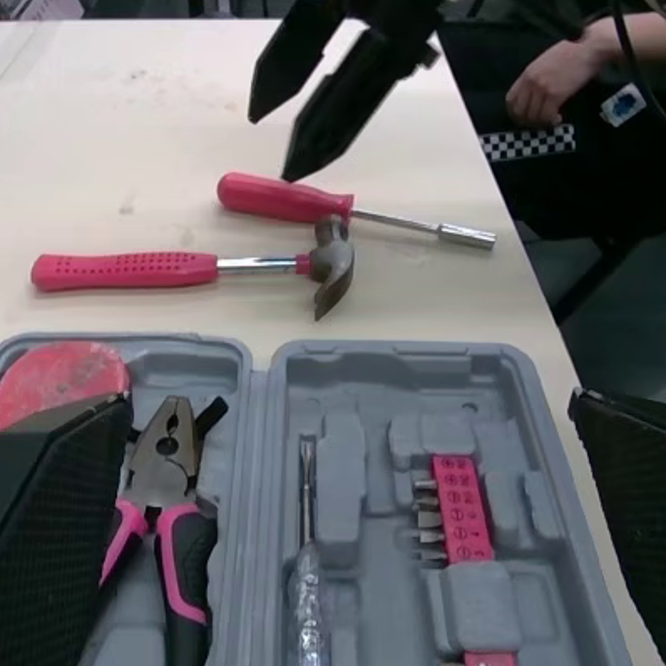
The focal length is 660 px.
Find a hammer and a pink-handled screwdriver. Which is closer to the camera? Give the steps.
Hammer: pixel (328, 263), depth ≈ 34.8 cm
Pink-handled screwdriver: pixel (243, 194), depth ≈ 39.2 cm
Comparison: 34.8 < 39.2
Closer to the camera: hammer
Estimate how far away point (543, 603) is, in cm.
22.1
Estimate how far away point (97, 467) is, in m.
0.087
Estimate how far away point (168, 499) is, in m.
0.242
